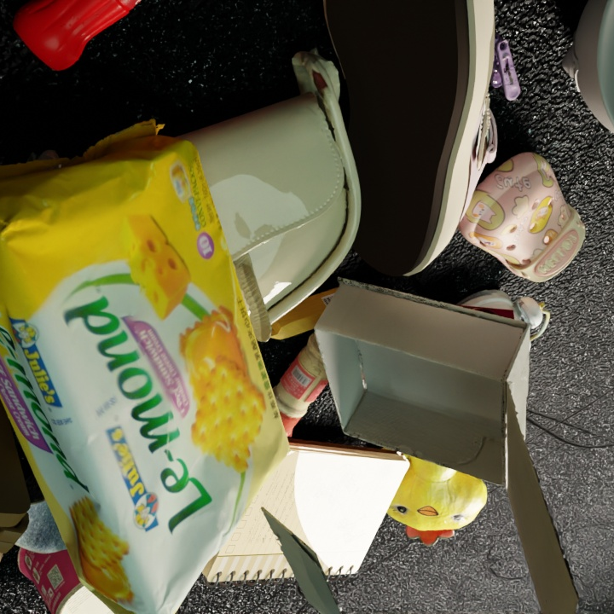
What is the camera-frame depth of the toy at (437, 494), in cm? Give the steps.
Edge pixels: (396, 492), (475, 519)
Physical size across the line of sight ≈ 10.2 cm
Apparent size = √((475 - 396)² + (519 - 492)²) = 83 px
Focal length ≈ 780 px
Distance = focal length · physical size / apparent size = 780 · 10.2 / 83 = 95.9 cm
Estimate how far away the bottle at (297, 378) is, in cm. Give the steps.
Edge pixels: (313, 333), (287, 436)
Physical size across the line of sight ≈ 10.0 cm
Apparent size = √((313 - 287)² + (436 - 333)²) = 106 px
Distance = focal length · physical size / apparent size = 780 · 10.0 / 106 = 73.6 cm
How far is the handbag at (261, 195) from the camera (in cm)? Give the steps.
Edge pixels: (191, 132), (267, 341)
Physical size across the line of sight ≈ 14.6 cm
Apparent size = √((267 - 191)² + (341 - 132)²) = 222 px
Distance = focal length · physical size / apparent size = 780 · 14.6 / 222 = 51.3 cm
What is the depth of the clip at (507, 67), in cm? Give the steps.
Edge pixels: (496, 35), (512, 101)
Physical size across the line of sight ≈ 5.1 cm
Apparent size = √((512 - 496)² + (101 - 35)²) = 68 px
Distance = focal length · physical size / apparent size = 780 · 5.1 / 68 = 58.5 cm
